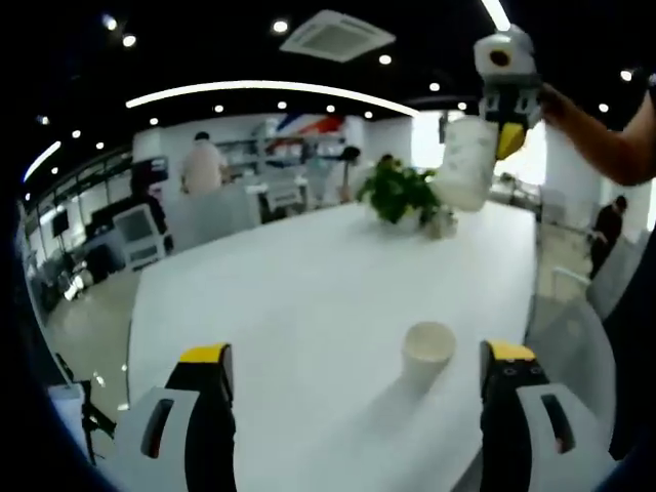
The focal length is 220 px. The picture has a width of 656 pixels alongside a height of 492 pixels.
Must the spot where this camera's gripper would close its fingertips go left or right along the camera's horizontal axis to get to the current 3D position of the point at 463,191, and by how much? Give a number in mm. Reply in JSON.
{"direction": "right", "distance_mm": 101}

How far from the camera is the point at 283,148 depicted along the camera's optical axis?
478.7 centimetres

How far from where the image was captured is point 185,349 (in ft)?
1.105

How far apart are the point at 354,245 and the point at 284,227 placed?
442 mm

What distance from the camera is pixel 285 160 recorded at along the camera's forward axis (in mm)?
4918

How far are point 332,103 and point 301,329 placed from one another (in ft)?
21.299

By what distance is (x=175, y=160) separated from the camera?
3185mm

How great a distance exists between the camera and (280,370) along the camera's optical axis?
0.326 m

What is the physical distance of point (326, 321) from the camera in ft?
1.472

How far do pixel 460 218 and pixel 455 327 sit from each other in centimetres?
91.6

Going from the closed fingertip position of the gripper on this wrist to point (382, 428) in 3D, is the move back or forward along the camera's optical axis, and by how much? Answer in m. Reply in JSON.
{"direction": "forward", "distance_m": 0.103}

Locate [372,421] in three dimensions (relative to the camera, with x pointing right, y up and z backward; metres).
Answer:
(0.031, -0.239, -0.240)

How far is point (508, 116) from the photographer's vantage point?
15.2 centimetres

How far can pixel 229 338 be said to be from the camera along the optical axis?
38.5cm

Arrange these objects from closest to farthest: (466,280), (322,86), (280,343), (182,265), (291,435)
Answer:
(291,435) → (280,343) → (466,280) → (182,265) → (322,86)

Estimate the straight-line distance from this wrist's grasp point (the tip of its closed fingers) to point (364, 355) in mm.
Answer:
273

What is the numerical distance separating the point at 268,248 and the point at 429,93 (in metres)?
5.270

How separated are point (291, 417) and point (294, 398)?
0.118 feet

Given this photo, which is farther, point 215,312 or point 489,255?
point 489,255

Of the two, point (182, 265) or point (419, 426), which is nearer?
point (419, 426)

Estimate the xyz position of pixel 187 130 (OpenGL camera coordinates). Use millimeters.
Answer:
(-3518, 2617, -3141)

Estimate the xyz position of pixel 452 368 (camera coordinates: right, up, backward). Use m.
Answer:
(0.177, -0.202, -0.312)

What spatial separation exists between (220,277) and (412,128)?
6.429 metres

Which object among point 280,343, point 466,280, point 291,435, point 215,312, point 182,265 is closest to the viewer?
point 291,435

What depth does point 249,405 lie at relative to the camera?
25.3 cm

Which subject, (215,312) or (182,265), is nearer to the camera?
(215,312)

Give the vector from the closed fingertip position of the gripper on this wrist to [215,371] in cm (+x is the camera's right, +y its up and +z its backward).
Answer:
(-5.7, -0.2, 5.2)
